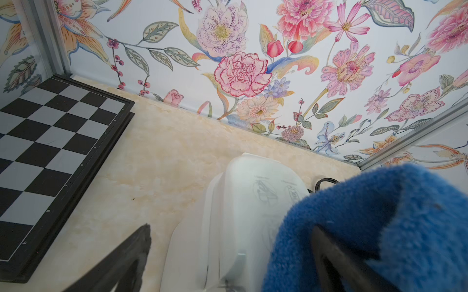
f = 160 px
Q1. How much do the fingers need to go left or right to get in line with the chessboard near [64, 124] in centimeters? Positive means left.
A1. +29.9

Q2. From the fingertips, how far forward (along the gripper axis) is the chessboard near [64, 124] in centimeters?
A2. 21.2

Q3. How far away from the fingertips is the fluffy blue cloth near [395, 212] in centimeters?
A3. 7.5

